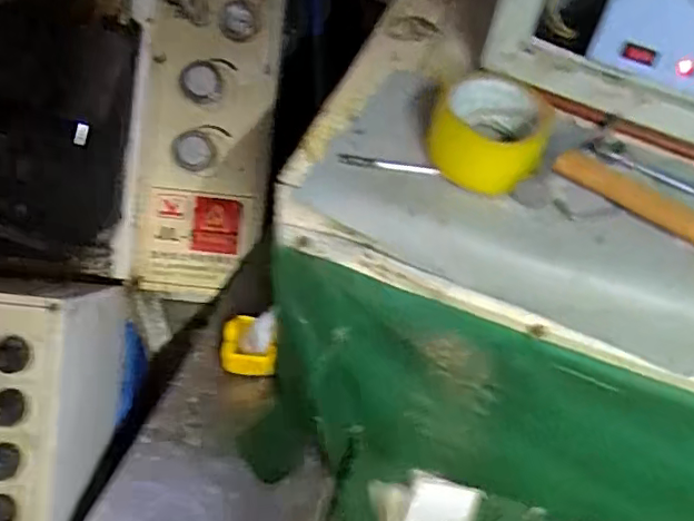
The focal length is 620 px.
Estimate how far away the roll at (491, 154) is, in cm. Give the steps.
Endpoints: (431, 113), (545, 151)
Real span ~ 9.9 cm
Span in pixels = sqrt((545 - 431)**2 + (151 - 113)**2) = 120 px
Depth = focal length * real span / span in pixels = 620 * 9.9 / 120 = 51.1 cm
